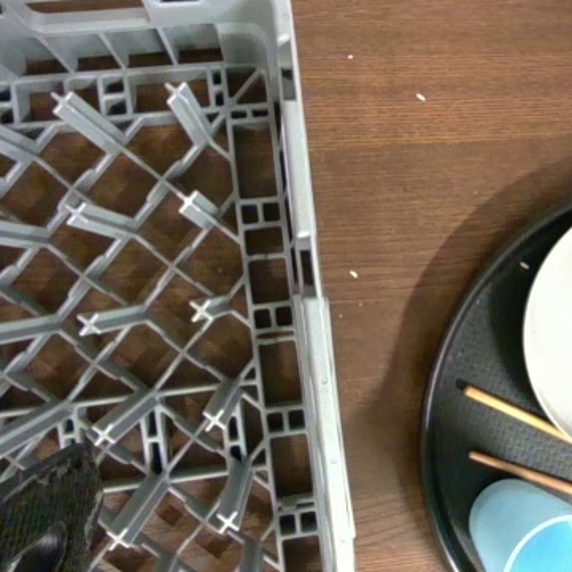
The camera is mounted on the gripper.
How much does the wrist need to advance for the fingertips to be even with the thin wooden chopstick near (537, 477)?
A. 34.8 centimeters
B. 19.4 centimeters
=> B
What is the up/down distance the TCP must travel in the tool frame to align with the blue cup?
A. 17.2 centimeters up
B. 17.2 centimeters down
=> B
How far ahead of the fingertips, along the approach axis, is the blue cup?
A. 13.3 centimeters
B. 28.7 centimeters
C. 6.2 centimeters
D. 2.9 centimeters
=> A
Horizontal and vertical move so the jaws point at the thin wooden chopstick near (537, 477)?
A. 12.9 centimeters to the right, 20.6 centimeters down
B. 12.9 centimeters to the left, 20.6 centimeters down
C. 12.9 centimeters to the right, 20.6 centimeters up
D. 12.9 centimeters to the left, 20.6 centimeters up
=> A
